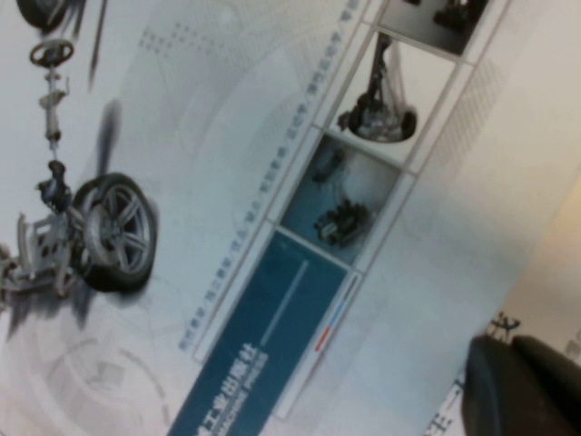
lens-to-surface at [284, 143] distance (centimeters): 12.8
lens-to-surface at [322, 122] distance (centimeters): 12.4
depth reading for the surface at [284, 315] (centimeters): 13.1
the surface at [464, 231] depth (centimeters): 11.6
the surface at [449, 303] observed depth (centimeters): 11.7
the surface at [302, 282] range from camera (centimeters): 12.9
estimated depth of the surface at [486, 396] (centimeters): 10.1
